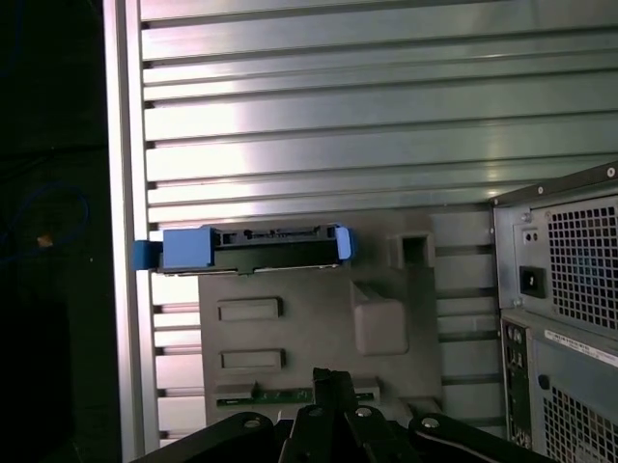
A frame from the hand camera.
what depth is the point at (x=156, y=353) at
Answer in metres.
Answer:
0.364 metres
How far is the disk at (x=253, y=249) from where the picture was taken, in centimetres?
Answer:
20.5 centimetres
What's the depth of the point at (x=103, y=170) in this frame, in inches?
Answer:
46.8 inches
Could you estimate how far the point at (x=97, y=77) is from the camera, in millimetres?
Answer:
1202 millimetres
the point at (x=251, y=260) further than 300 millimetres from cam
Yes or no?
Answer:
No
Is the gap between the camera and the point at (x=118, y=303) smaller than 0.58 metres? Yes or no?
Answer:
Yes
